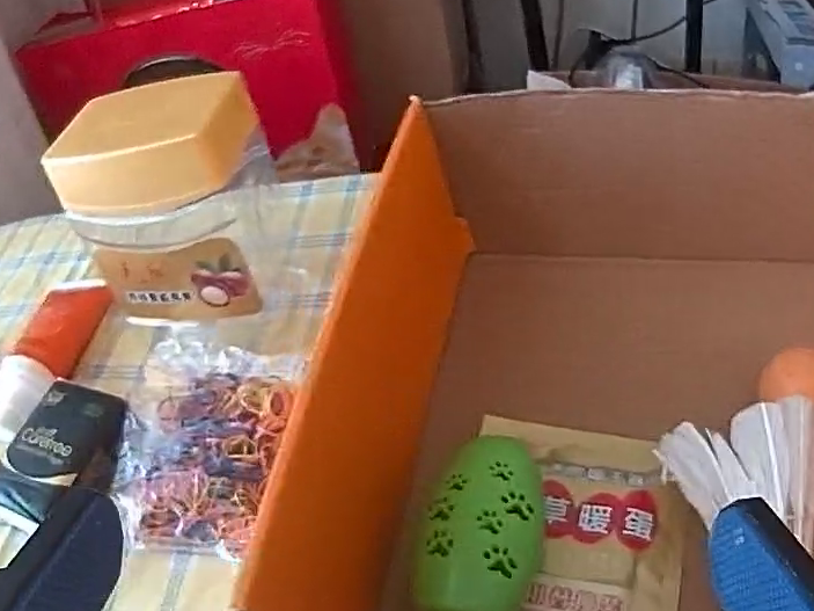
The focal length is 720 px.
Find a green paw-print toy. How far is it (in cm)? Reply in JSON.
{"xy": [482, 531], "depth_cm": 22.4}
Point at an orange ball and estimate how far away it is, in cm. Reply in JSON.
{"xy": [797, 375], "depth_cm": 24.5}
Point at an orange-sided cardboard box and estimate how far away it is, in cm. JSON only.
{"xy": [585, 259], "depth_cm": 35.7}
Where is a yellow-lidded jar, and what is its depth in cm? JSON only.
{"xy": [160, 175], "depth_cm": 27.6}
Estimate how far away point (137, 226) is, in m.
0.30
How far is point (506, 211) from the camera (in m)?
0.35
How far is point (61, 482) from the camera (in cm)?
27.3
